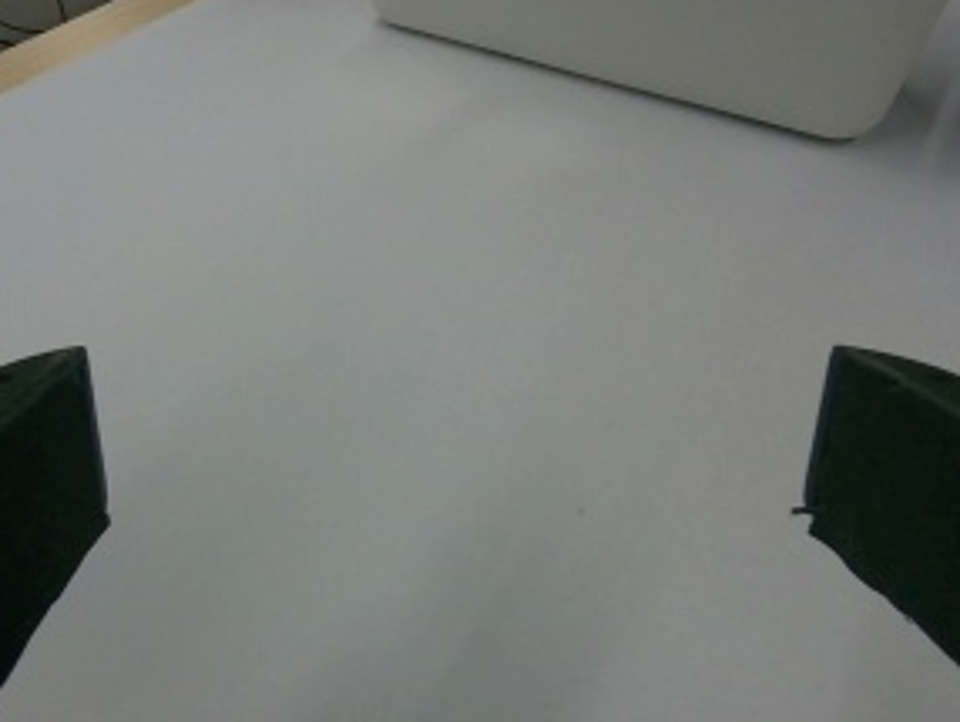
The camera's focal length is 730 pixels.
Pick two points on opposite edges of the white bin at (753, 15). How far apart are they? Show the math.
True span ≈ 24.7 cm
Opposite edges: (401, 26), (931, 26)
Span in the image = 931 − 401 = 530 px
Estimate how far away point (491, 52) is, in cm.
39.9
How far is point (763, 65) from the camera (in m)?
0.31
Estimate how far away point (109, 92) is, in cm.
38.4
